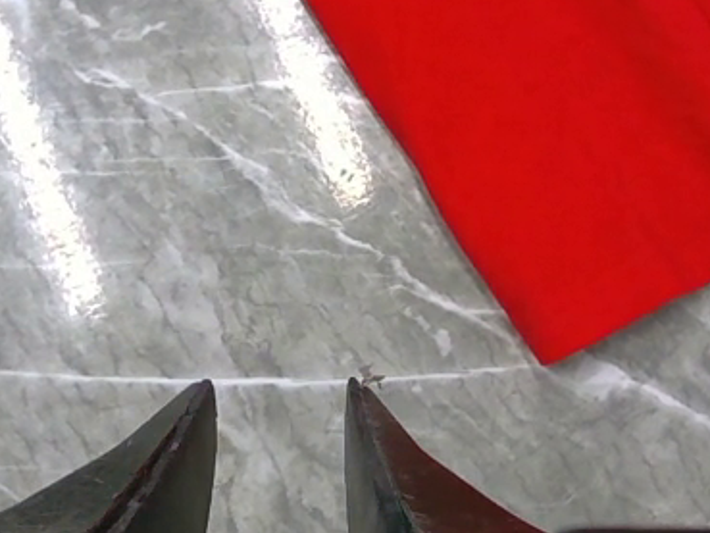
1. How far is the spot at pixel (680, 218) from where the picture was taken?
0.263 m
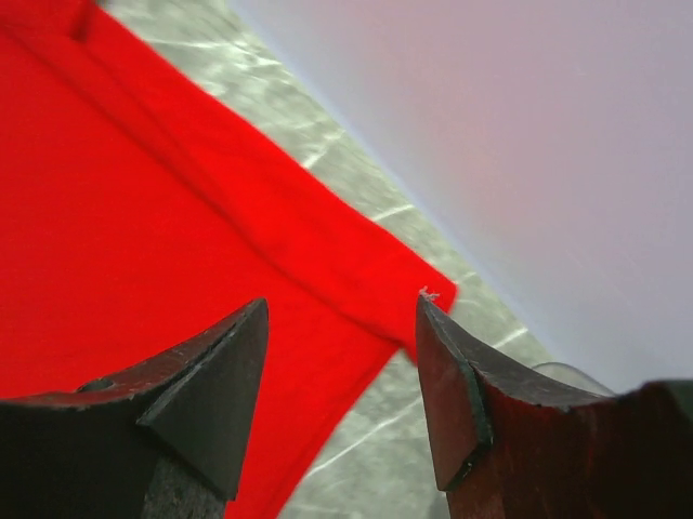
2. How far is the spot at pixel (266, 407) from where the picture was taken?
0.299 m
